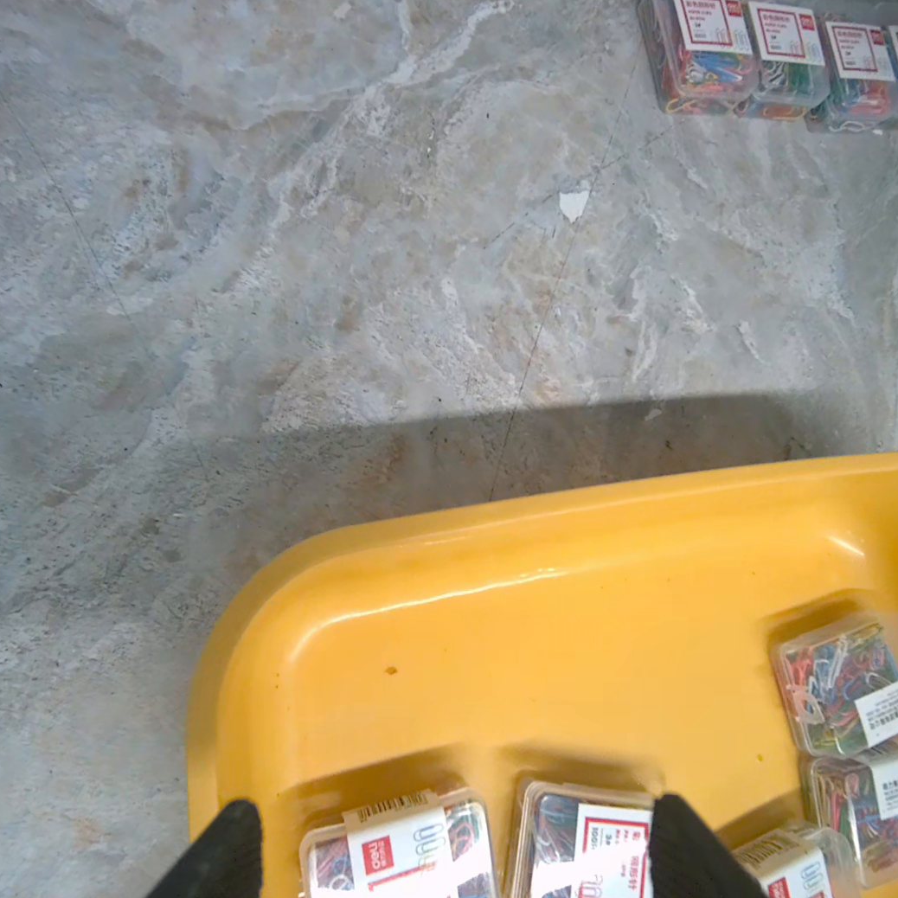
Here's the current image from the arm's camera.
| forward reach from the jaw tips to the yellow tray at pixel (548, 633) | 13.7 centimetres |
| wrist-cam TCP alignment to the red label at pixel (375, 853) | 2.7 centimetres to the left; 10.6 centimetres down |
| the red label at pixel (375, 853) depth along approach from the fingertips | 6.3 centimetres |
| the yellow tray lateral side relative to the gripper | right |
